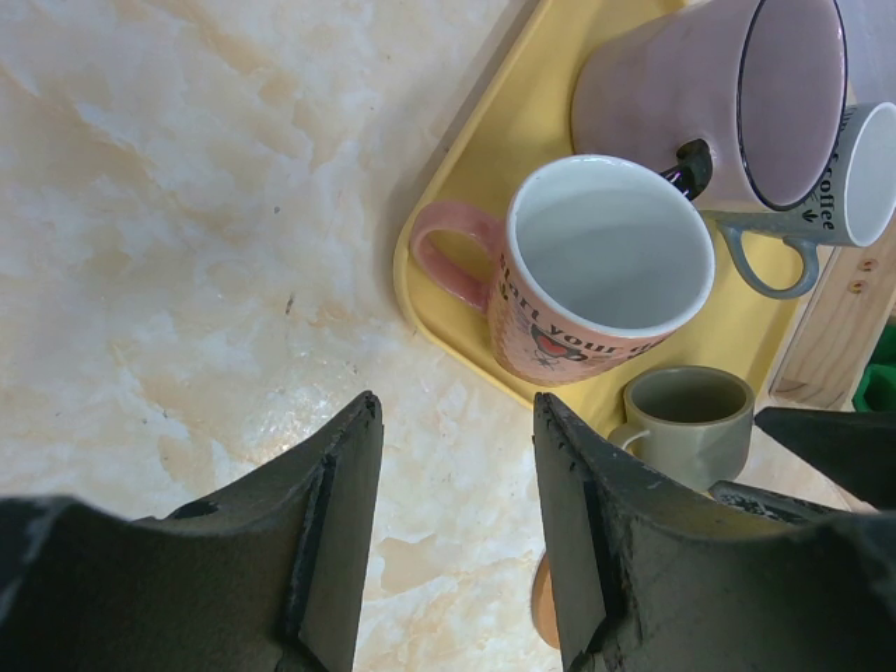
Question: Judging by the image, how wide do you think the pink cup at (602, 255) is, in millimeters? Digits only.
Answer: 95

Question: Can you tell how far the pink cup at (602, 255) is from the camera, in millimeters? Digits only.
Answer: 222

